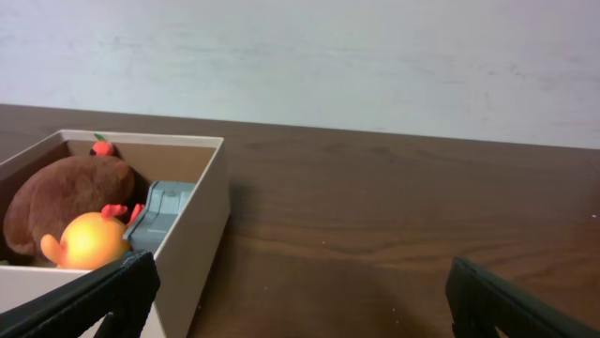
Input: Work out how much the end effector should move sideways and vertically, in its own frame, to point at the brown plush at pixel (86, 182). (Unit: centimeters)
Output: left: 19.3cm, down: 5.6cm
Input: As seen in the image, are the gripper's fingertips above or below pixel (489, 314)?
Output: above
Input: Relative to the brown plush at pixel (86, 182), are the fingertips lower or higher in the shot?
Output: lower
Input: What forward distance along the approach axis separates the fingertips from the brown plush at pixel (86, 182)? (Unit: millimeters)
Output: 172mm
